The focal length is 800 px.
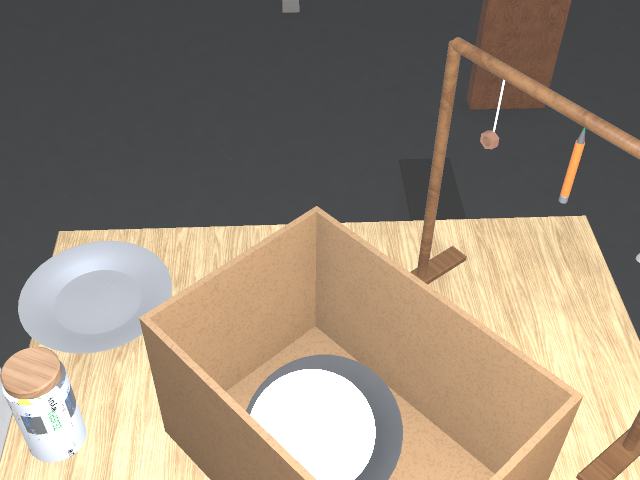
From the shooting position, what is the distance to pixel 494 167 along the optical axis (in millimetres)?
2834

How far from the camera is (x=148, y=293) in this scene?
1.155 m

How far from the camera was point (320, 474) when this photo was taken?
3.040 feet

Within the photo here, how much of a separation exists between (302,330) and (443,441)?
24.3 cm

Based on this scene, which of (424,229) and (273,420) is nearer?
(273,420)

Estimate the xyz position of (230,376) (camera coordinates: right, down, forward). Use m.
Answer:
(-0.115, 0.176, 1.030)

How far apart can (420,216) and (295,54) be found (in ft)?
4.527

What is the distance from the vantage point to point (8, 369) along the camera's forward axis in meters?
0.888

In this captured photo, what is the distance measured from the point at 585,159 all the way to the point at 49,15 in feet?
7.792

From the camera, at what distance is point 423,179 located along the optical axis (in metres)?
2.350

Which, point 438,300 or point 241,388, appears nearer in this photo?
point 438,300

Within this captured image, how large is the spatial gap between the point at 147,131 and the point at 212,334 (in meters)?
2.138

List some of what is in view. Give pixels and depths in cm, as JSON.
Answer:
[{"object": "jar", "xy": [43, 404], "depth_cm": 88.5}, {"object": "pen", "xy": [572, 168], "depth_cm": 85.1}]

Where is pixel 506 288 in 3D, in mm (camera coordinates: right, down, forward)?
(275, 72, 1181)

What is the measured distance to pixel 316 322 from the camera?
43.86 inches

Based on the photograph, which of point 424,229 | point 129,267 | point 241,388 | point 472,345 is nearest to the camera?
point 472,345

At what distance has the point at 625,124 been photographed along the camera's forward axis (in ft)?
9.926

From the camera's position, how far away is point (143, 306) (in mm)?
1139
